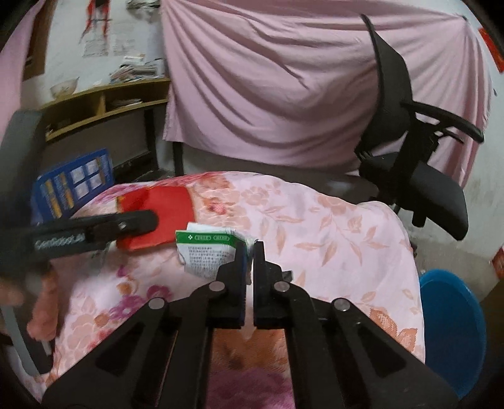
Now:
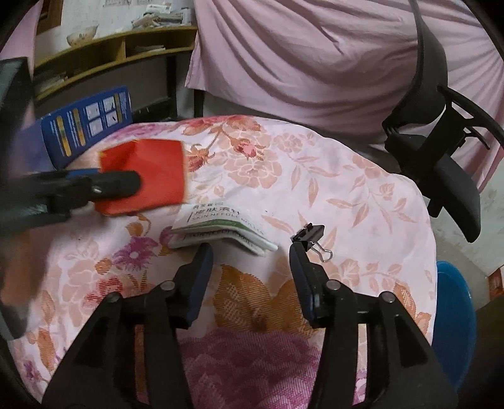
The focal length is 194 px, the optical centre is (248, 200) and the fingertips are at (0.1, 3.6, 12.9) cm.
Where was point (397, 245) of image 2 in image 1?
[369, 274]
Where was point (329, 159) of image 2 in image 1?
[295, 205]
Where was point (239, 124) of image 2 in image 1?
[210, 182]
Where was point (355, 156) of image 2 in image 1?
[320, 197]
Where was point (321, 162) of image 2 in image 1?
[287, 210]
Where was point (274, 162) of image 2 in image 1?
[243, 217]
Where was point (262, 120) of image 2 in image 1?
[232, 174]
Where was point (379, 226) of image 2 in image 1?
[349, 260]
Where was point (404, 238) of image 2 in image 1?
[376, 266]
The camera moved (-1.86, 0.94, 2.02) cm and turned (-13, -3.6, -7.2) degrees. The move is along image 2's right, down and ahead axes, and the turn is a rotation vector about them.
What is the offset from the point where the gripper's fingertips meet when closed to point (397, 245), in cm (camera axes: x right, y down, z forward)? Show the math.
Match in image 1: (369, 274)
Lens distortion: too large to triangulate
Depth by eye: about 13.5 cm
Right of the camera: about 13.6 cm
Down from the camera: about 4.2 cm
From the fingertips = (right, down, depth) - fingertips = (13.6, 4.2, 13.5) - (0.1, 3.6, 12.9) = (13.5, 0.6, 0.6) cm
Between the fingers? no
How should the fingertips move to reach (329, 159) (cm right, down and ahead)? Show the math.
Match in image 1: (295, 205)
Lens distortion: too large to triangulate
Depth by eye: about 20.3 cm
Right of the camera: about 9.2 cm
Down from the camera: about -4.7 cm
From the fingertips = (right, down, depth) - fingertips = (9.2, -4.7, 20.3) - (0.1, 3.6, 12.9) = (9.1, -8.3, 7.4) cm
Between the fingers? no
